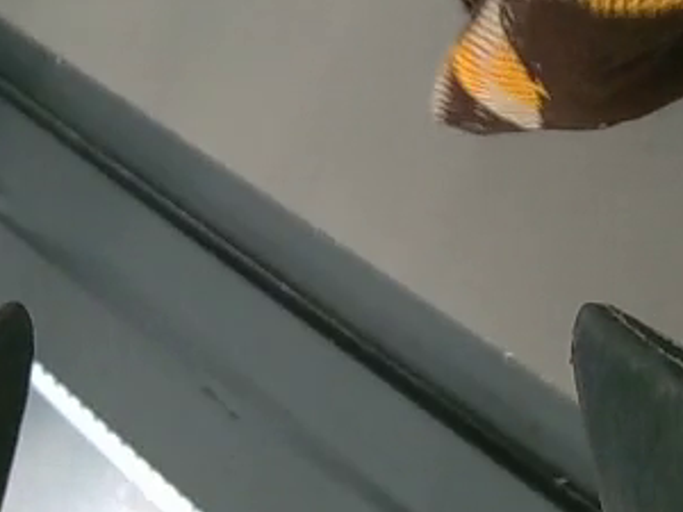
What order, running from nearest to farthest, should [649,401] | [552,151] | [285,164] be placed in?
1. [649,401]
2. [552,151]
3. [285,164]

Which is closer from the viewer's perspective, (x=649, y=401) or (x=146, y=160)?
(x=649, y=401)

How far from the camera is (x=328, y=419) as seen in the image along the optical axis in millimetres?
415

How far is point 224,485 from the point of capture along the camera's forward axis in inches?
17.54

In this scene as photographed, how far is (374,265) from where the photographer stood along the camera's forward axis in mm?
406

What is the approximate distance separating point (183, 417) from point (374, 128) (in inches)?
6.98

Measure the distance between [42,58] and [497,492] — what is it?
341 mm

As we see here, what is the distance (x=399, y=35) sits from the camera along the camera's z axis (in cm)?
39.1

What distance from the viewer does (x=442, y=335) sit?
0.393m

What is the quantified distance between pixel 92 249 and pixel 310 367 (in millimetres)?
146

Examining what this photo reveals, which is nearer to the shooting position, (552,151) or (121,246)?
(552,151)

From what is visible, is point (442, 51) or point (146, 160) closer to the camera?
point (442, 51)

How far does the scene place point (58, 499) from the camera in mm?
504

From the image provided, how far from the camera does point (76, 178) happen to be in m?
0.484

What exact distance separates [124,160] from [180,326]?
0.326 feet

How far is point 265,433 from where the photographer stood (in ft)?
1.417

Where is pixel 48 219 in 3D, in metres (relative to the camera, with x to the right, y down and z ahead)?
(-0.164, -0.021, 0.495)

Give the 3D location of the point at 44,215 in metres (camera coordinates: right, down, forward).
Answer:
(-0.167, -0.023, 0.496)

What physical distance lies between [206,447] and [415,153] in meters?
0.182

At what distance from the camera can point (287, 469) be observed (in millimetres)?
427

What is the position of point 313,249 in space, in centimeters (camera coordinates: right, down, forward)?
(-1.4, -0.4, 42.4)

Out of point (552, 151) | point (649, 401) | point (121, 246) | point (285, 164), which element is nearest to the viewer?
point (649, 401)

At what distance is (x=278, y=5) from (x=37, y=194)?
0.183m
